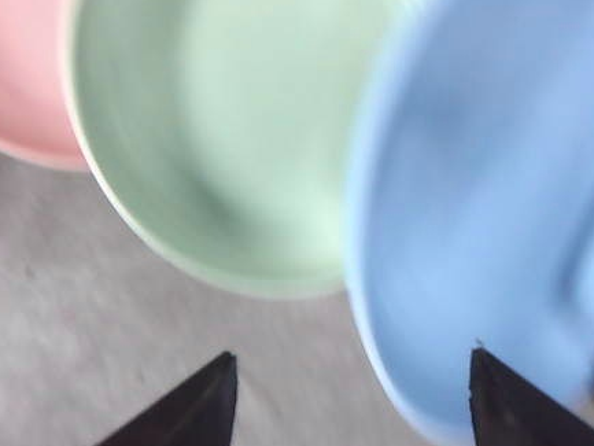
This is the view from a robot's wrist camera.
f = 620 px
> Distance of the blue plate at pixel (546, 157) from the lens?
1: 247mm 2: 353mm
1
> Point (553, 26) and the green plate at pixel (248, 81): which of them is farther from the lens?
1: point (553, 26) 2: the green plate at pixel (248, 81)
2
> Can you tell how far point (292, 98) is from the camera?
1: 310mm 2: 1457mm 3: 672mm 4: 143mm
1
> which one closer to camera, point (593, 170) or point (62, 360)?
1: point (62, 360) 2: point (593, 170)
2
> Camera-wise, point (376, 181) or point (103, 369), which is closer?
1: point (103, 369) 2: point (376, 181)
2
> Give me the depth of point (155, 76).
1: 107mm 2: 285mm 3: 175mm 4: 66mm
2
